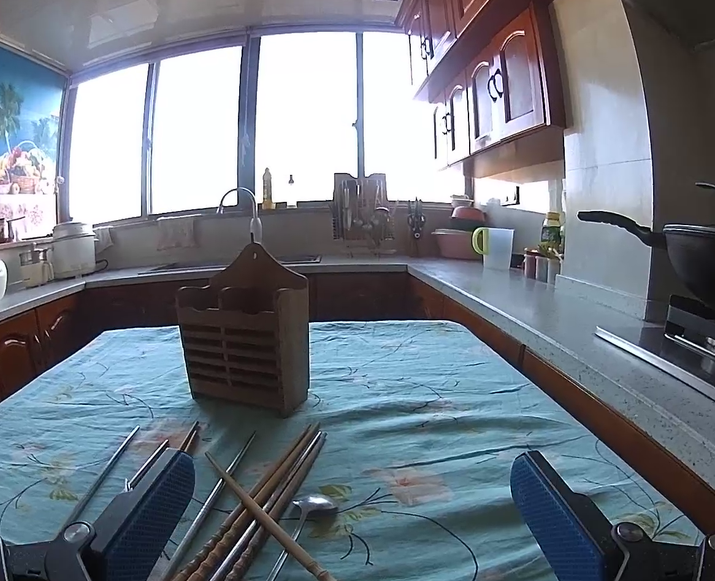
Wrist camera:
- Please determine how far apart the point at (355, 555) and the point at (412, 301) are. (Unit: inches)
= 47.5
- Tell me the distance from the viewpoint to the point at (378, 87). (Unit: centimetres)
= 207.1
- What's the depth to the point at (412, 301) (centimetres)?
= 138.0
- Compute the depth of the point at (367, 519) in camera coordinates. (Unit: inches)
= 9.1
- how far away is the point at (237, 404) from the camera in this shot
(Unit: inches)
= 16.3
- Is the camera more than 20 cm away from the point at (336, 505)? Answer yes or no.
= Yes.
